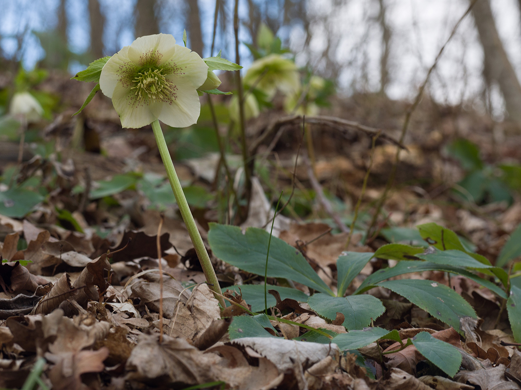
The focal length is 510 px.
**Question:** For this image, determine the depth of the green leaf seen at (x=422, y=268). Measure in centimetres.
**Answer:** 40.3 centimetres.

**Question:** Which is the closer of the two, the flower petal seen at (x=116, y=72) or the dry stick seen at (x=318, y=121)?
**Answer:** The flower petal.

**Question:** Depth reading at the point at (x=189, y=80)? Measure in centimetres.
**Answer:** 32.2 centimetres.

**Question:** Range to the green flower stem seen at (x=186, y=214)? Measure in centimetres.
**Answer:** 32.0 centimetres.

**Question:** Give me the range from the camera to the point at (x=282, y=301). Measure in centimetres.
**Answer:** 38.6 centimetres.

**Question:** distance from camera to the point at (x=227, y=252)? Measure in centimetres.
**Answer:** 40.5 centimetres.

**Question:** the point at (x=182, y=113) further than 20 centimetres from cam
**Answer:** Yes.

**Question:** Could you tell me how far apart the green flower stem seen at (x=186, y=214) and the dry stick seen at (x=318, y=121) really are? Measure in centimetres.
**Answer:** 18.6 centimetres.

